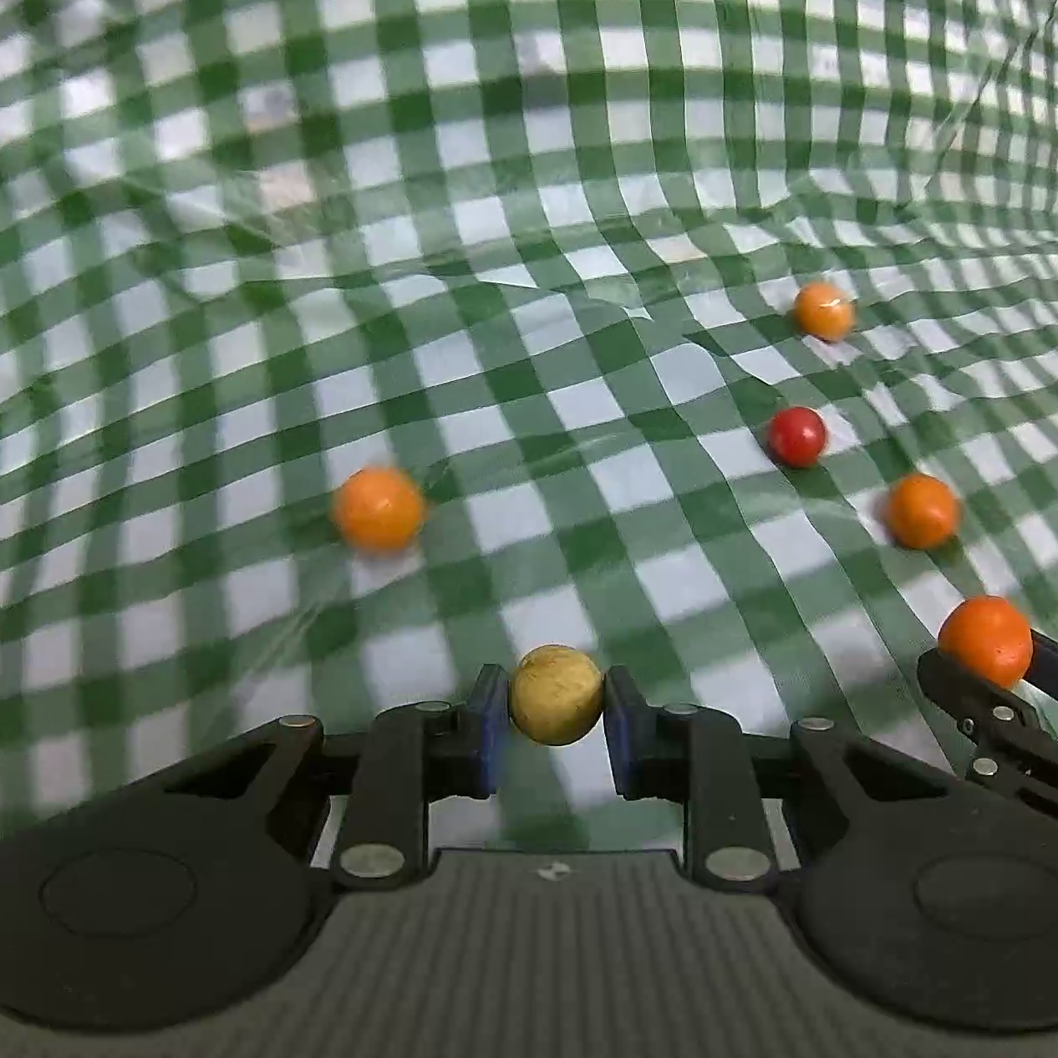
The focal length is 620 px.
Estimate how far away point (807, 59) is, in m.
0.354
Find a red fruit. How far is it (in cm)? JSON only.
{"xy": [796, 435], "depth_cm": 28.7}
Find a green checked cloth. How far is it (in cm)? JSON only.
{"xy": [493, 222], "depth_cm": 37.2}
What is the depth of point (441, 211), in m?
0.362
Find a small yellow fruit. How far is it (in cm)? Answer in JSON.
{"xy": [554, 694], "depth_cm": 12.5}
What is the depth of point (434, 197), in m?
0.358
